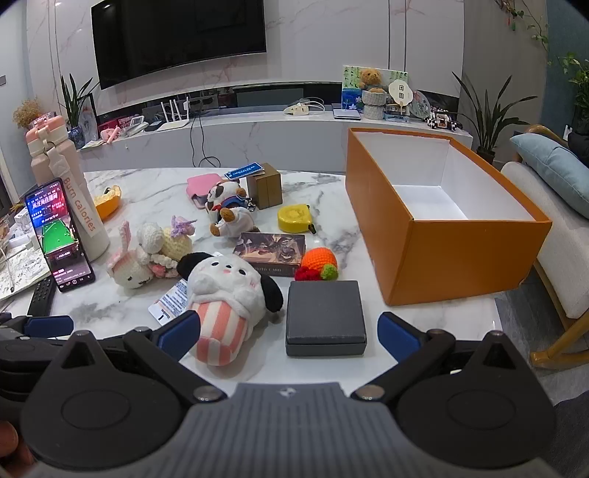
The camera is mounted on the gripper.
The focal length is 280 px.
Which image direction, left or right, takes a centred tool away from the plush toy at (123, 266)?
[A] right [B] left
Answer: A
Is the strip of image to the left of the plush toy narrower than the strip to its right?
[A] no [B] yes
Answer: B
